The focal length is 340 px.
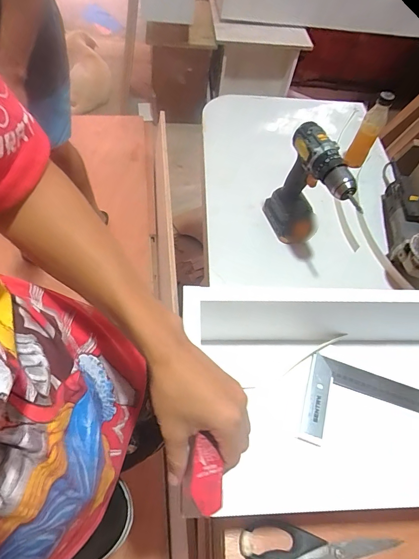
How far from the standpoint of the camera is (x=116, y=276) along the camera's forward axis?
0.324 meters

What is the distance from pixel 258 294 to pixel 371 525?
357mm

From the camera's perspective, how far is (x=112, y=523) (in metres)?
0.579

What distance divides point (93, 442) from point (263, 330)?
0.298 metres

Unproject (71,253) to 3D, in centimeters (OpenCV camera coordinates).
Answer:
(-12.7, -2.4, 31.7)

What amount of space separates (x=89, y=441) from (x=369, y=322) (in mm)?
426

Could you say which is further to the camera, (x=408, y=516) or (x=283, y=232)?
(x=283, y=232)

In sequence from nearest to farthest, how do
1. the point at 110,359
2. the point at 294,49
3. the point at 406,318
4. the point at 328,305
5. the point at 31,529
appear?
the point at 31,529, the point at 110,359, the point at 328,305, the point at 406,318, the point at 294,49

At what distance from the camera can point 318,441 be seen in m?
0.500

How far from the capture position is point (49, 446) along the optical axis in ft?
0.934

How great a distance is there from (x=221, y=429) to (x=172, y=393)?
0.181 ft

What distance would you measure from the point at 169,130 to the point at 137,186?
0.675 meters

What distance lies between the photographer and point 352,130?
1198 mm

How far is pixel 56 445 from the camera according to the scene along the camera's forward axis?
0.293 metres

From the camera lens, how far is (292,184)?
2.413 feet

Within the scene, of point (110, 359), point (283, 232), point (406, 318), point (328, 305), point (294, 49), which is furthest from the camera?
point (294, 49)

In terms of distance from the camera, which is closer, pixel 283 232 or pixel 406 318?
pixel 406 318

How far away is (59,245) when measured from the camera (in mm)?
314

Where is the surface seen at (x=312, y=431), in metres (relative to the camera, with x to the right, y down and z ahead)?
(0.150, 0.222, 0.503)

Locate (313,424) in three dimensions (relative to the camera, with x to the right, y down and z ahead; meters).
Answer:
(0.154, 0.213, 0.507)

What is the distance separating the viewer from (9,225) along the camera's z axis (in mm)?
308

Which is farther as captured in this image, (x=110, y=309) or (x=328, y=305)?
(x=328, y=305)

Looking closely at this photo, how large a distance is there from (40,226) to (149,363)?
159 millimetres
